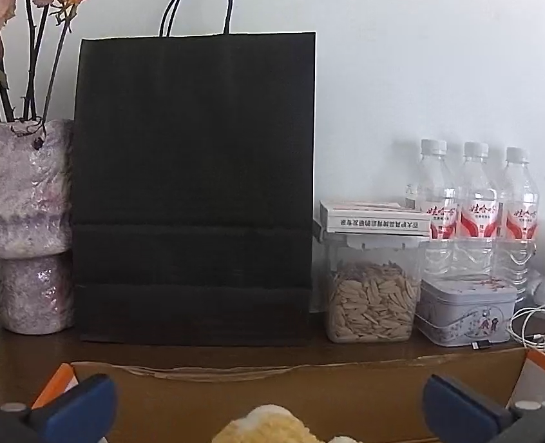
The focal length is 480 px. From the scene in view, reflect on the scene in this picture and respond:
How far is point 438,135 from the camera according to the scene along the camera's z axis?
1.974 feet

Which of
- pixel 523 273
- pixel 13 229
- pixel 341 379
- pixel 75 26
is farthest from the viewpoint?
pixel 523 273

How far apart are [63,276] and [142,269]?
0.107m

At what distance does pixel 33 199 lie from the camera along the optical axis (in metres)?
0.465

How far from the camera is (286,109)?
0.473 m

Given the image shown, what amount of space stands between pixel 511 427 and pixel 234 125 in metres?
0.430

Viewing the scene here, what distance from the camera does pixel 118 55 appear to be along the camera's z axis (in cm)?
47.1

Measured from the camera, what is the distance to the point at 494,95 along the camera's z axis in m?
0.598

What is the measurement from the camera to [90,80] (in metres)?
0.468

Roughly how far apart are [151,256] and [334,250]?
189 millimetres

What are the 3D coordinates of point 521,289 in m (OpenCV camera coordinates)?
(0.340, 0.087, 0.591)

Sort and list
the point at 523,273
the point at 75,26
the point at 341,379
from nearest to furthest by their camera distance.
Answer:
the point at 341,379 → the point at 75,26 → the point at 523,273

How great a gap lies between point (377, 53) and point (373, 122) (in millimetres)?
92

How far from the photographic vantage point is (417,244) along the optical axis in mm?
483

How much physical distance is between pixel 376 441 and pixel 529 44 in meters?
0.581

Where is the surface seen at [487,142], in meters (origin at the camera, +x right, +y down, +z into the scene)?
(0.293, -0.112, 0.606)

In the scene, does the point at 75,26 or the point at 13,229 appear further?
the point at 75,26

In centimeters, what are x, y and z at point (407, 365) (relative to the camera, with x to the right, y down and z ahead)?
(9.0, 9.5, 30.2)

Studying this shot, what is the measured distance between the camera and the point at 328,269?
0.513 meters

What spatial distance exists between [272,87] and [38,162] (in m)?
0.256

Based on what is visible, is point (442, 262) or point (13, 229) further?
point (442, 262)

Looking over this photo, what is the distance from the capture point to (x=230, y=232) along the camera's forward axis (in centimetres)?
48.9

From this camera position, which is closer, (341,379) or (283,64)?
(341,379)
